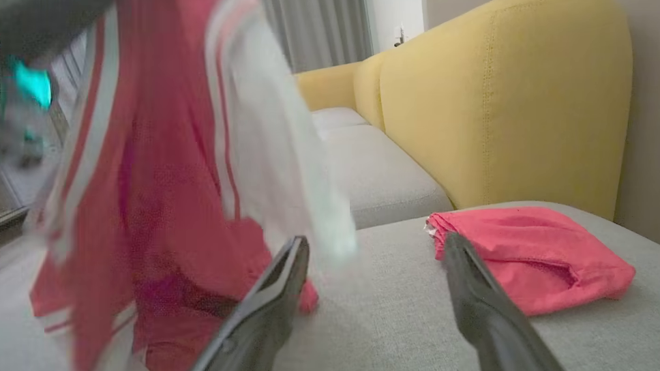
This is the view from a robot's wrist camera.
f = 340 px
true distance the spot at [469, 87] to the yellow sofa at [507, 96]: 2.7 inches
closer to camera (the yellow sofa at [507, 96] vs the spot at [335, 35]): The yellow sofa at [507, 96]
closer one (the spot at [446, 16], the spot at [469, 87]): The spot at [469, 87]
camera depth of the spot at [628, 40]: 20.1 inches
